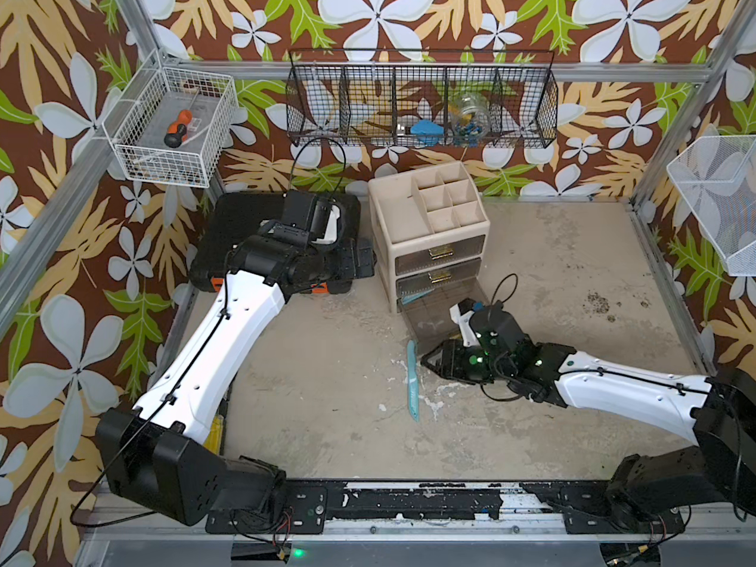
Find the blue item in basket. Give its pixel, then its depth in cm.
(427, 130), 96.9 cm
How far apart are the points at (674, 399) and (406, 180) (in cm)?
58.5
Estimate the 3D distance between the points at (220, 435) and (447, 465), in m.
0.424
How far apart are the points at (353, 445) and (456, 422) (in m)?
0.202
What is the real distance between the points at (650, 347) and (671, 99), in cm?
57.9
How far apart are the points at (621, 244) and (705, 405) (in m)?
0.750
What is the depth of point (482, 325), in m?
0.666
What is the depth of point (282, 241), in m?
0.585
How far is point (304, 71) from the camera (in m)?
0.933
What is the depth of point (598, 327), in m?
0.997
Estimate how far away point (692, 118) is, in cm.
103.2
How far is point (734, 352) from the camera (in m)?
0.911
